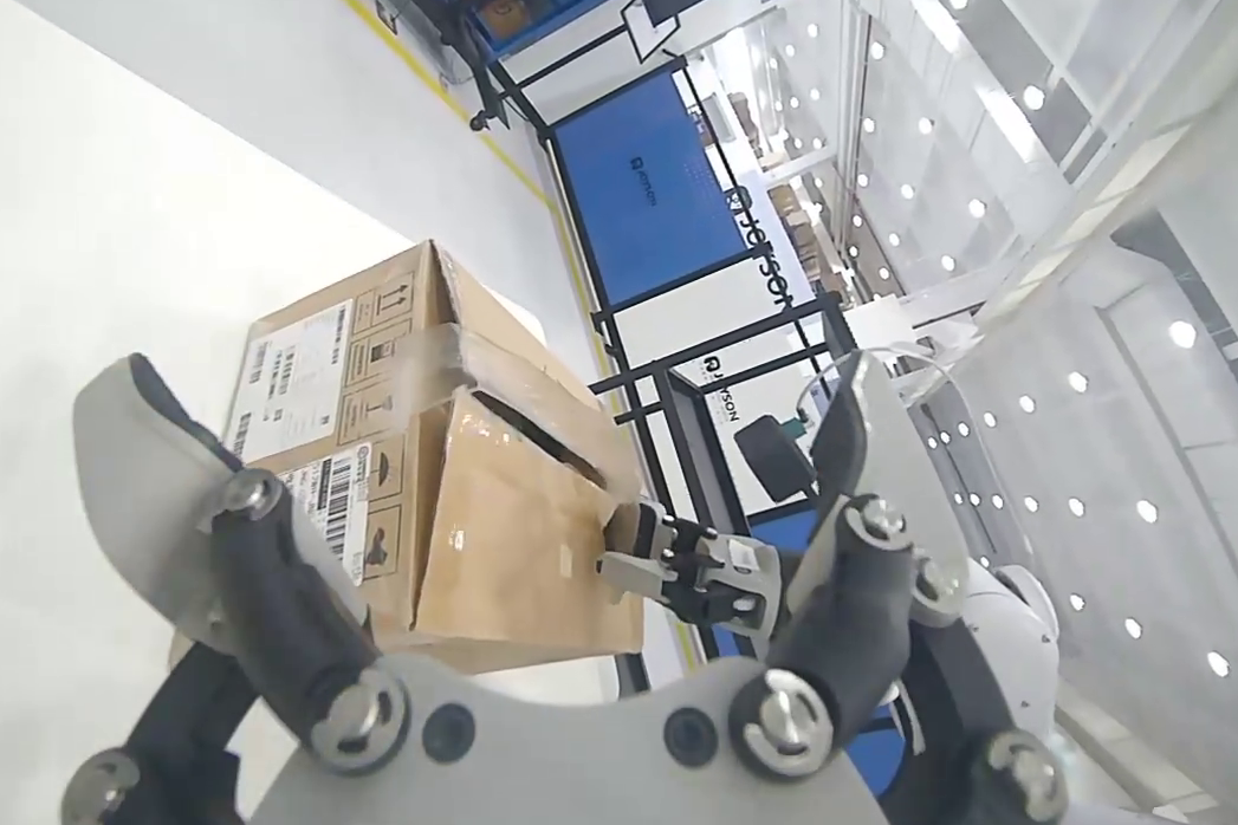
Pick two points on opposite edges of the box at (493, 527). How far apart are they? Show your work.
Physical size ≈ 31.4 cm
Edges: (316, 294), (590, 654)
Size in the image = √((590 - 316)² + (654 - 294)²) = 452 px
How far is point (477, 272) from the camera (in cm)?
234.8
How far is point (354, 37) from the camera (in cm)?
209.8
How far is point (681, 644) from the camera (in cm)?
293.0
